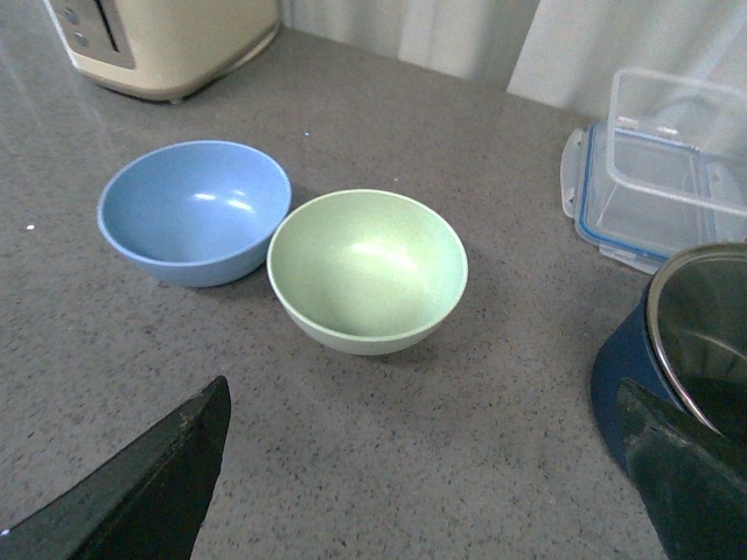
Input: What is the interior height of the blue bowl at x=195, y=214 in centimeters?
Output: 5.1 centimetres
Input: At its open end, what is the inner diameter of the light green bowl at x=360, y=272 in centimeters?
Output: 12.8 centimetres
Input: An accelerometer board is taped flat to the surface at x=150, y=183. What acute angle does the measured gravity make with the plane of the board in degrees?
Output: 24°
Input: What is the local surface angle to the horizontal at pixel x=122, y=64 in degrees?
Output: 89°
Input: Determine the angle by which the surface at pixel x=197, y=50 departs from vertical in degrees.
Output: 1°
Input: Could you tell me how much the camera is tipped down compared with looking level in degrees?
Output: 50°
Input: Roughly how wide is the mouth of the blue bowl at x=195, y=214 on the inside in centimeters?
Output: 12.8 centimetres
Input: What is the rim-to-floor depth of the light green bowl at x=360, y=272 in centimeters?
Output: 5.6 centimetres
